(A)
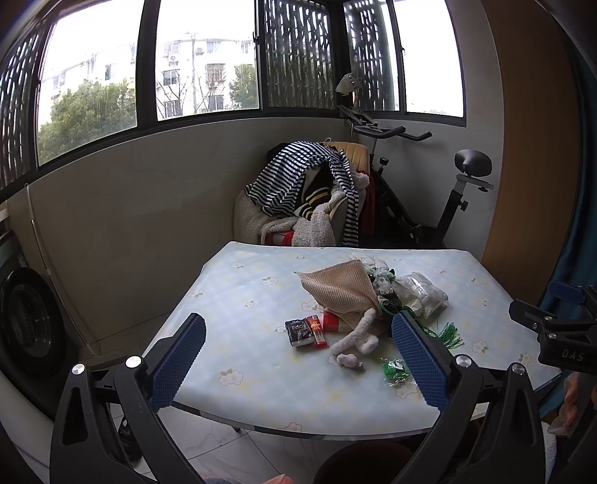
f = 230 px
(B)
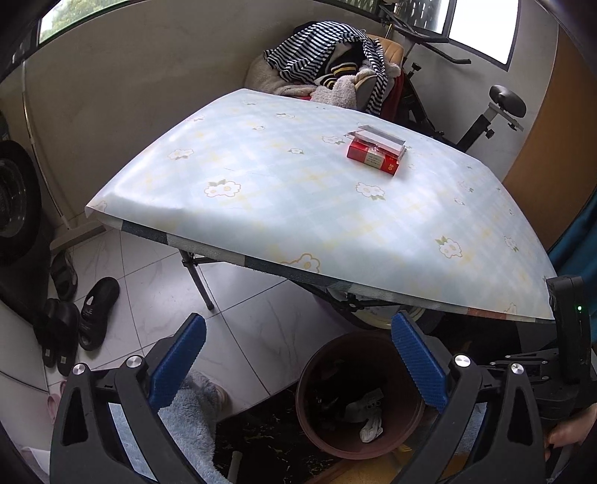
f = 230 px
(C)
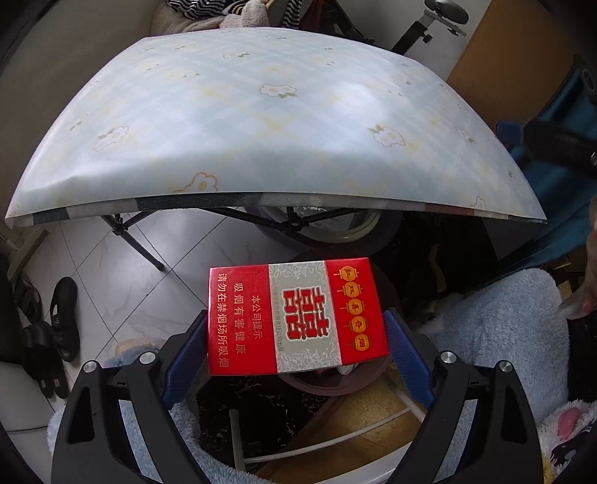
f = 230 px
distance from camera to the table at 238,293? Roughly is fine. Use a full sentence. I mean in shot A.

The range from the camera to the table at 238,293 is 563 millimeters.

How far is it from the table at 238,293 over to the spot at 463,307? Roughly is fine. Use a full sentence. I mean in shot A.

distance from the table at 238,293 to the spot at 463,307 is roughly 567 millimeters

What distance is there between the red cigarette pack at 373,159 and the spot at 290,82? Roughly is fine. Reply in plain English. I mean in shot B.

Straight-line distance, the red cigarette pack at 373,159 to the spot at 290,82: 741 millimeters.

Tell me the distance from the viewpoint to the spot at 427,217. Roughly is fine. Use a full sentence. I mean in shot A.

From where the picture was taken, the spot at 427,217 is about 1296 millimeters away.

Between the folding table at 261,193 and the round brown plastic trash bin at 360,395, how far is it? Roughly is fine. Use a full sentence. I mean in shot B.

Between the round brown plastic trash bin at 360,395 and the folding table at 261,193, the distance is 489 millimeters.

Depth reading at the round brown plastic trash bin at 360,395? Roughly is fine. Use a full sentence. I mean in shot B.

The round brown plastic trash bin at 360,395 appears at a camera distance of 447 millimeters.

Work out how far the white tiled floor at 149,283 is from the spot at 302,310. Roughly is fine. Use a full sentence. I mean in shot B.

The spot at 302,310 lies at a distance from the white tiled floor at 149,283 of about 545 millimeters.

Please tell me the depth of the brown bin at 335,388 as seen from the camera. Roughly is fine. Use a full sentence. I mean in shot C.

By my estimate, the brown bin at 335,388 is 320 millimeters from the camera.

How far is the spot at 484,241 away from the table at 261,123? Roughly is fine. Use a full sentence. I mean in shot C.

In the real scene, the spot at 484,241 and the table at 261,123 are separated by 666 millimeters, point to point.

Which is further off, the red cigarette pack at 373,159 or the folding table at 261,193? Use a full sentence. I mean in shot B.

Of the red cigarette pack at 373,159 and the folding table at 261,193, the one farther from the camera is the red cigarette pack.

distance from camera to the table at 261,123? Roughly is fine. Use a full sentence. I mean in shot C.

The camera is separated from the table at 261,123 by 193 millimeters.

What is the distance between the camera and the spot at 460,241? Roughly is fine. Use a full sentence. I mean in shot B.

Measured from the camera, the spot at 460,241 is 267 millimeters away.

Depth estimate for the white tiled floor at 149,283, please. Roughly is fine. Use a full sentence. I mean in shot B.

By my estimate, the white tiled floor at 149,283 is 684 millimeters from the camera.

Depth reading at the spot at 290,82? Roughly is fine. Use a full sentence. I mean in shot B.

The estimated depth of the spot at 290,82 from the camera is 799 millimeters.

